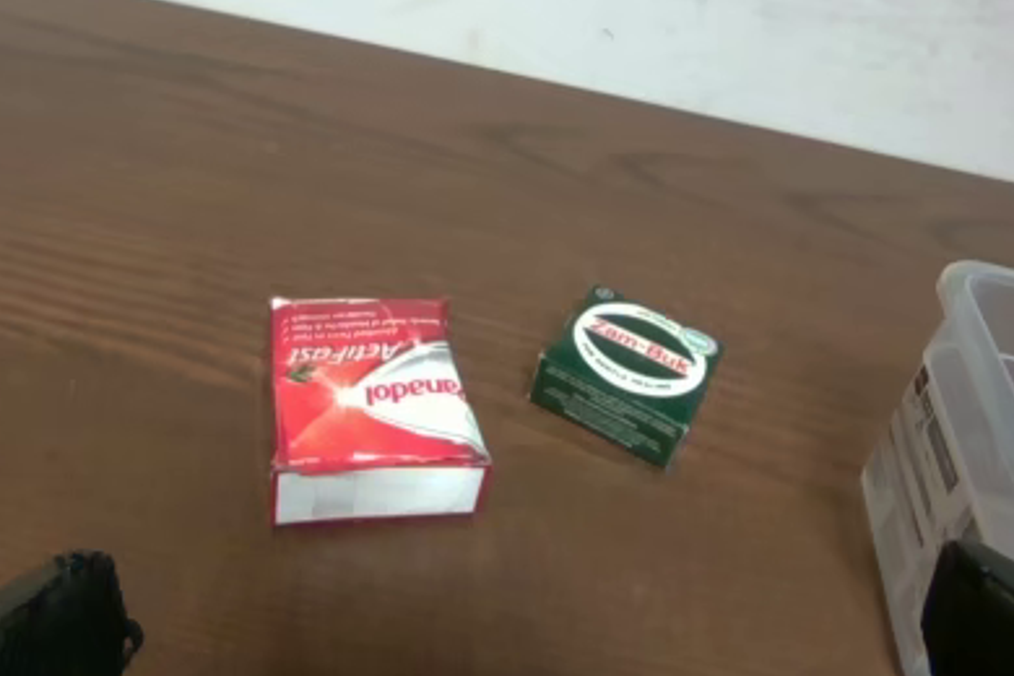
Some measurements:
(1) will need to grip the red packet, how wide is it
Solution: 6.3 cm.
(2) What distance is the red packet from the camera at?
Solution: 26.7 cm.
